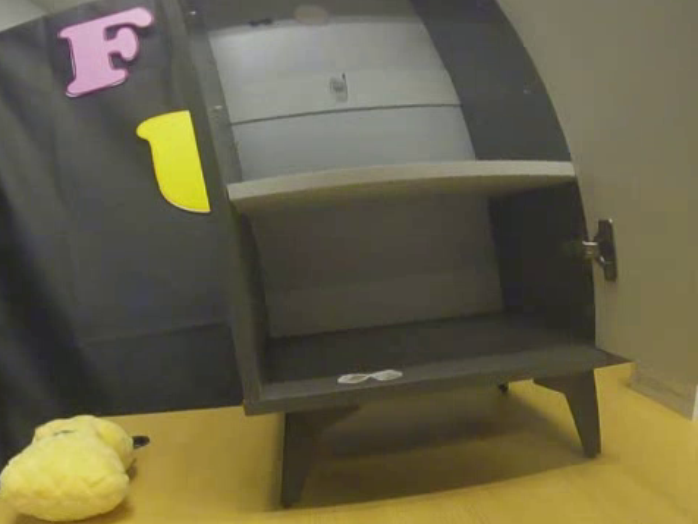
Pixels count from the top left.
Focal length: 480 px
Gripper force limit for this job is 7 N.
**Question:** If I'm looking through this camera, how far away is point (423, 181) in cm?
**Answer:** 42.7

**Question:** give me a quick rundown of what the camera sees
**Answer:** A dark cabinet on short angled legs stands open, with one shelf across it and a small whitish item at the front edge of its floor. To the left is a dark surface with a pink letter F and a yellow cutout shape on it. A fluffy yellow plush sits at the lower left.

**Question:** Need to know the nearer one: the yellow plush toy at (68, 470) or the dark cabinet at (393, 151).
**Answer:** yellow plush toy

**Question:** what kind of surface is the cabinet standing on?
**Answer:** It stands on a yellowish, wood-toned surface.

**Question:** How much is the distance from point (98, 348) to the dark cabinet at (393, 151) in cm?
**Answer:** 64.9

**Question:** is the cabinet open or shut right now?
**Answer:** open

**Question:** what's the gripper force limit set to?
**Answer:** 7 N

